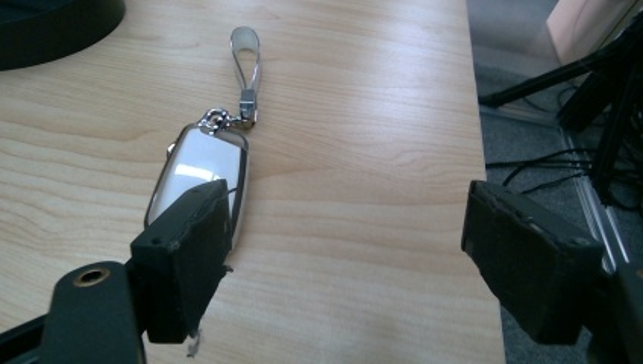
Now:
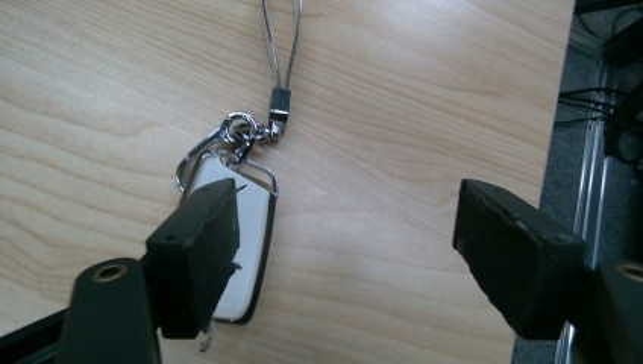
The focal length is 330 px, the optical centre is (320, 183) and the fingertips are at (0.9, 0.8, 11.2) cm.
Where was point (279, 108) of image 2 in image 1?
[247, 100]
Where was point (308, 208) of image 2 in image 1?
[279, 171]
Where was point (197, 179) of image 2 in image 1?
[181, 145]
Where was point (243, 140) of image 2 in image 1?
[220, 124]
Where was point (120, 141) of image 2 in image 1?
[123, 144]
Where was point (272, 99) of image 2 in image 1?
[241, 96]
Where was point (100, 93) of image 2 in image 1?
[111, 117]
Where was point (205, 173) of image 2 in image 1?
[188, 140]
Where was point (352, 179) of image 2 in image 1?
[315, 149]
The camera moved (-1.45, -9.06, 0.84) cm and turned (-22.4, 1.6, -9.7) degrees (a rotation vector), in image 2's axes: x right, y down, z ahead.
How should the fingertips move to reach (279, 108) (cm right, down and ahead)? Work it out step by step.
Same point in image 1: (247, 100)
Lens distortion: small
Without the rotation = (247, 100) rotated by (22.4, -1.6, 9.7) degrees = (251, -78)
Parallax in y = -78 - 108 = -186 px
Pixels from centre = -78 - 183 = -261 px
Depth = (focal length * move down - pixels from centre * move ahead) / parallax = (330 * (-9.06) - (-261) * 0.84) / (-186) = (-2989.8 - (-219.24)) / (-186) = -2770.56 / (-186) = 14.9 cm
Right of the camera = (x - centre x) * depth / focal length = (279 - 320) * 14.9 / 330 = -1.9 cm
Down from the camera = (y - centre y) * depth / focal length = (108 - 183) * 14.9 / 330 = -3.4 cm
From the fingertips = (right, down, depth) - fingertips = (-1.9, -3.4, 14.9) - (0.9, 0.8, 11.2) = (-2.8, -4.2, 3.7) cm
Between the fingers? no
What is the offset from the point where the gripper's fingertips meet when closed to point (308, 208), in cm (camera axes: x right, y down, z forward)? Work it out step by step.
Same point in image 1: (279, 171)
Lens distortion: small
Without the rotation = (279, 171) rotated by (22.4, -1.6, 9.7) degrees = (280, 24)
Parallax in y = 24 - 208 = -184 px
Pixels from centre = 24 - 183 = -159 px
Depth = (focal length * move down - pixels from centre * move ahead) / parallax = (330 * (-9.06) - (-159) * 0.84) / (-184) = (-2989.8 - (-133.56)) / (-184) = -2856.24 / (-184) = 15.5 cm
Right of the camera = (x - centre x) * depth / focal length = (308 - 320) * 15.5 / 330 = -0.6 cm
Down from the camera = (y - centre y) * depth / focal length = (208 - 183) * 15.5 / 330 = 1.2 cm
From the fingertips = (right, down, depth) - fingertips = (-0.6, 1.2, 15.5) - (0.9, 0.8, 11.2) = (-1.5, 0.4, 4.3) cm
Between the fingers? no
